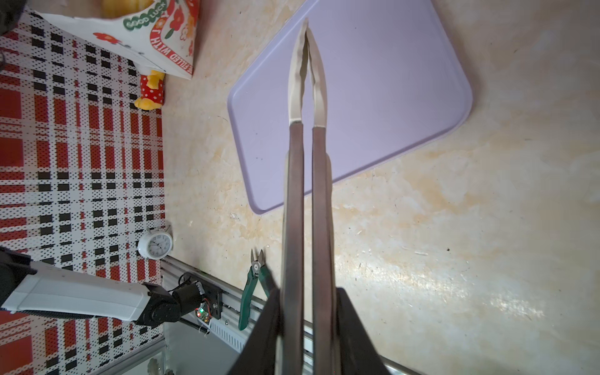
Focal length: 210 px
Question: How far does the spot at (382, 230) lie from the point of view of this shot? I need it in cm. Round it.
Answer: 28

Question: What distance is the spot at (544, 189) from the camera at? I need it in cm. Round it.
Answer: 19

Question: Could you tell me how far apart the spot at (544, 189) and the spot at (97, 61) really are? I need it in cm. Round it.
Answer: 105

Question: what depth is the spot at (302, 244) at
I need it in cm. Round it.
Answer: 8

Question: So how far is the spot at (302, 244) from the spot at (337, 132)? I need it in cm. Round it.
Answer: 25

